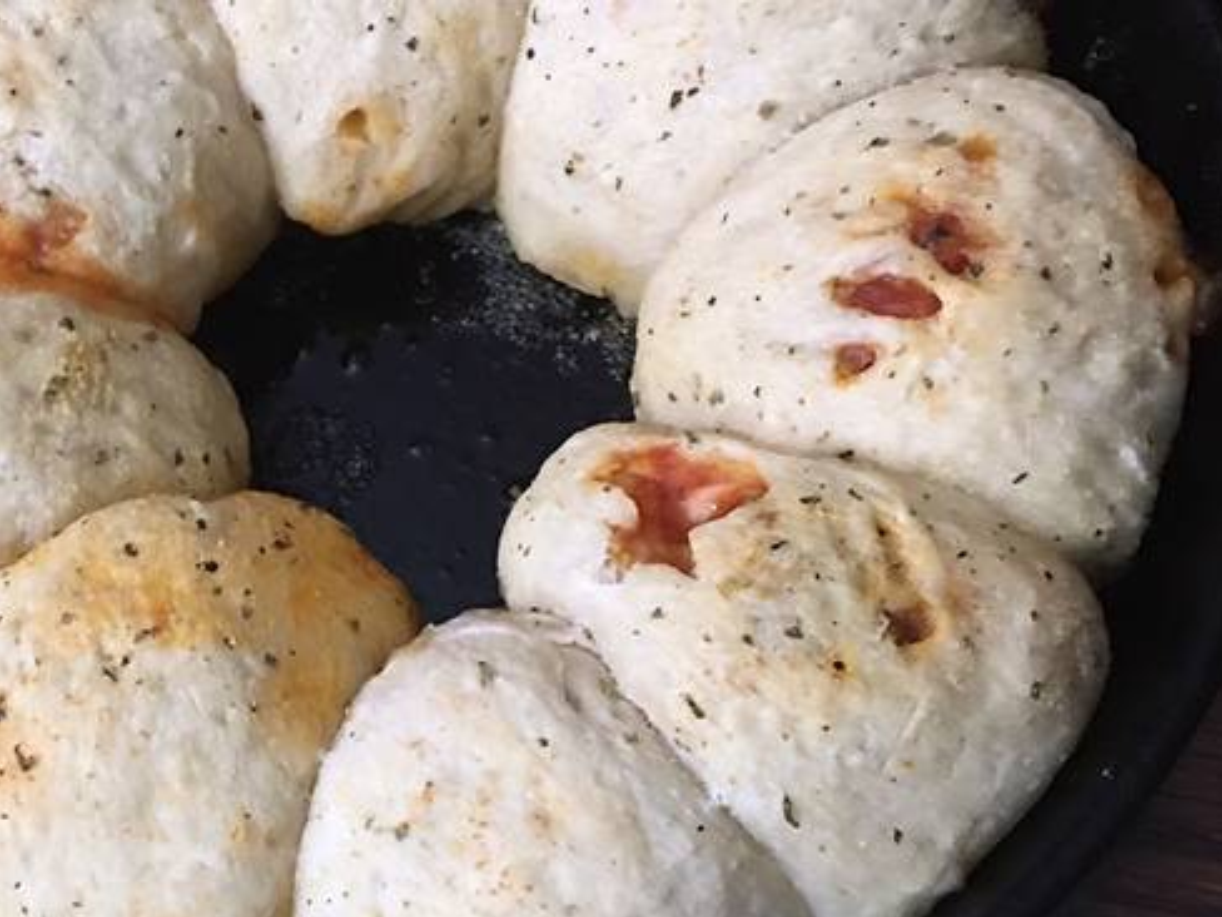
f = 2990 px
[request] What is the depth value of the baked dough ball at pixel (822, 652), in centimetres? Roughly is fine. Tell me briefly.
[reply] Looking through the camera, the baked dough ball at pixel (822, 652) is about 40 centimetres away.
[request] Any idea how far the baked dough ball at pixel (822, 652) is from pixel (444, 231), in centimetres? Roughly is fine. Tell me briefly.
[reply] From the baked dough ball at pixel (822, 652) to pixel (444, 231) it is 14 centimetres.
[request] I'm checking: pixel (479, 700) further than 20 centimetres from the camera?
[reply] Yes
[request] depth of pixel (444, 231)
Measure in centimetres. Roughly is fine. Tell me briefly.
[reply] Measured from the camera, pixel (444, 231) is 51 centimetres away.
